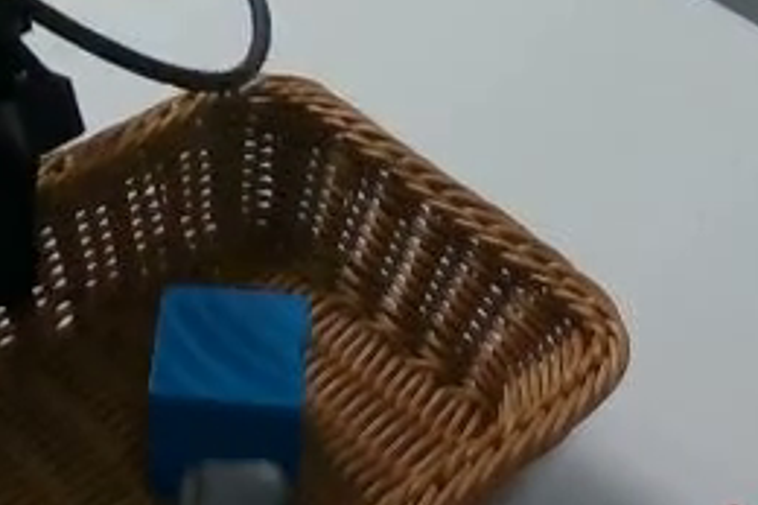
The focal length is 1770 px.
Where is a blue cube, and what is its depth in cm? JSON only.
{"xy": [231, 345], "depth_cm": 57.1}
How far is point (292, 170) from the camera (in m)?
0.68
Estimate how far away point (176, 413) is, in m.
0.56
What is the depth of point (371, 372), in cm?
63.9
